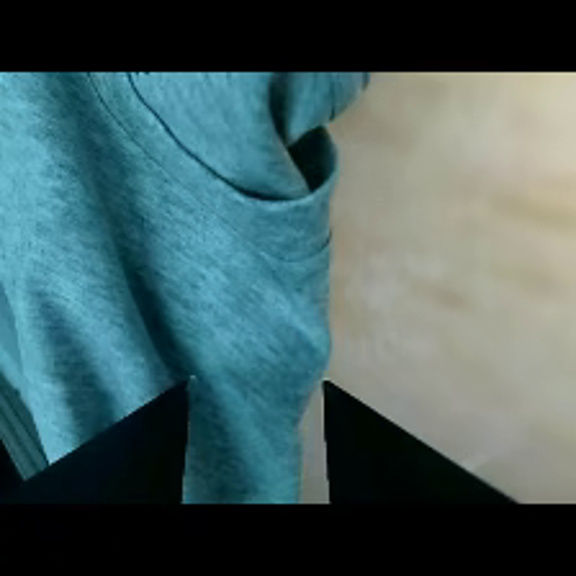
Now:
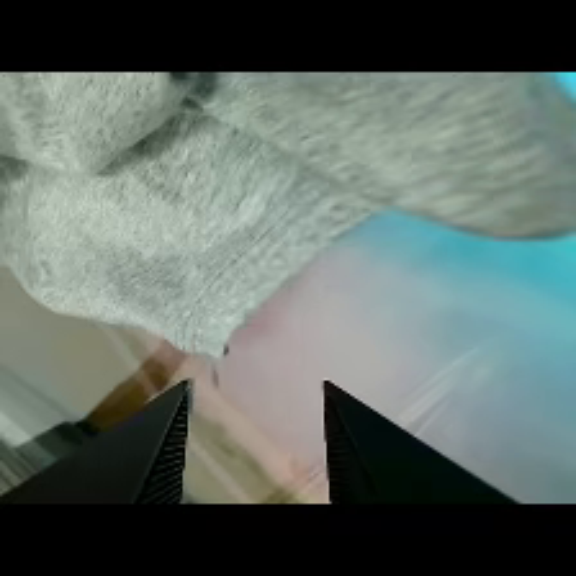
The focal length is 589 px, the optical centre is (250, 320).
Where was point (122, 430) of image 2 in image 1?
on the gripper
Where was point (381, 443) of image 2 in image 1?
on the gripper
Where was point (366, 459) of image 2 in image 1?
on the gripper
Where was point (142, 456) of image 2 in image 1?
on the gripper
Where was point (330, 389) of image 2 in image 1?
on the gripper
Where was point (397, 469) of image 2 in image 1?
on the gripper
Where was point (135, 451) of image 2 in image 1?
on the gripper
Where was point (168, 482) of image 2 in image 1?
on the gripper
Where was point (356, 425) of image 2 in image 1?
on the gripper
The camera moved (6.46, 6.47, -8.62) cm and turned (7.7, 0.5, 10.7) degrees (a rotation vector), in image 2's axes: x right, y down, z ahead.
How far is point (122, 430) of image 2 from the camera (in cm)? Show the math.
Same point in image 1: it moves with the camera, so can't triangulate
Estimated depth ≈ 15.6 cm
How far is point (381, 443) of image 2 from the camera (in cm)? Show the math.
Same point in image 1: it moves with the camera, so can't triangulate
Estimated depth ≈ 14.7 cm
